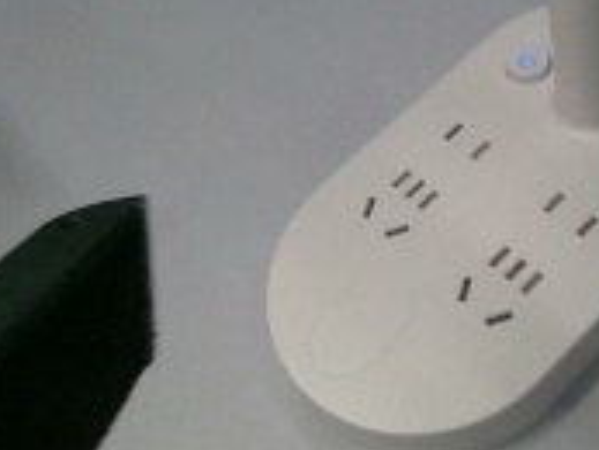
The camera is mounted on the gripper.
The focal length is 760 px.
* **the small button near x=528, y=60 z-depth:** 25.0 cm.
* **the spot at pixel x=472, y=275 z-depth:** 22.1 cm.
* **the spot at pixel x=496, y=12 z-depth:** 30.8 cm.
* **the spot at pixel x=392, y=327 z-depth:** 22.2 cm.
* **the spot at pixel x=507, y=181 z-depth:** 23.2 cm.
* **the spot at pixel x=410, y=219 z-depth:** 23.8 cm.
